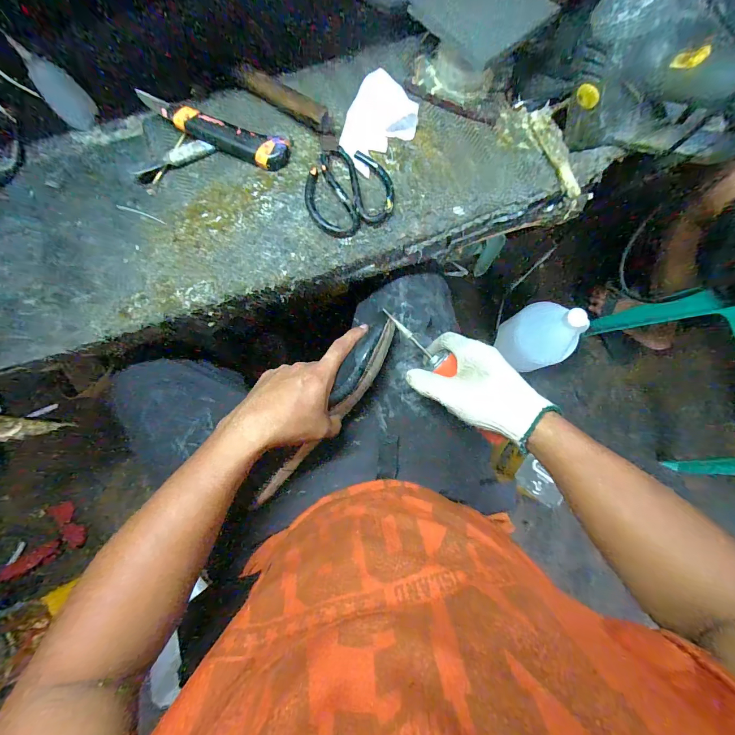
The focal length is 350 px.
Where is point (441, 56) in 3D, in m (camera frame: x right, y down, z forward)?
(0.091, -0.386, 0.431)

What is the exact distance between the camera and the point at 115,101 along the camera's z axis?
1.407 feet

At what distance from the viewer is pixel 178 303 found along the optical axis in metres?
0.405

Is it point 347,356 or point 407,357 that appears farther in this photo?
point 407,357

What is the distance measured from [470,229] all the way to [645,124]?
0.230 metres

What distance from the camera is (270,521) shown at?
42.0cm

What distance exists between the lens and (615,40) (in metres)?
0.343

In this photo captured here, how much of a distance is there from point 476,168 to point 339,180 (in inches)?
6.71

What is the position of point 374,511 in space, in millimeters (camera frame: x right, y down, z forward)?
(6, 143, 344)

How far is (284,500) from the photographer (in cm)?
43.3

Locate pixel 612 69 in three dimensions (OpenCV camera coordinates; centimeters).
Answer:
(25.5, -31.0, 36.1)

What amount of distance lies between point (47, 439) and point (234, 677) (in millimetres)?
459

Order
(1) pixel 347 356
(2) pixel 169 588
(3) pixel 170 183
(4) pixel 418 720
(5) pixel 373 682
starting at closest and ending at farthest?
1. (4) pixel 418 720
2. (5) pixel 373 682
3. (2) pixel 169 588
4. (1) pixel 347 356
5. (3) pixel 170 183

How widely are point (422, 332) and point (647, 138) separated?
0.347 meters

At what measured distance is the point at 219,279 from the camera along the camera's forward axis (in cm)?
40.8

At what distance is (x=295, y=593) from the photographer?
0.287 metres

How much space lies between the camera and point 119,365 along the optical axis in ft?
1.461

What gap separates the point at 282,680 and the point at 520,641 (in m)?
0.141

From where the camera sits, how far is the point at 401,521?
12.75 inches

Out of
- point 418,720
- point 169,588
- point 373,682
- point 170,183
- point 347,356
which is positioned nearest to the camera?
point 418,720

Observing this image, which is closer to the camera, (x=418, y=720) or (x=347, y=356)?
(x=418, y=720)

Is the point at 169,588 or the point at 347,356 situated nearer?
the point at 169,588

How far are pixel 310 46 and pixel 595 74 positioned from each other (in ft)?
1.100
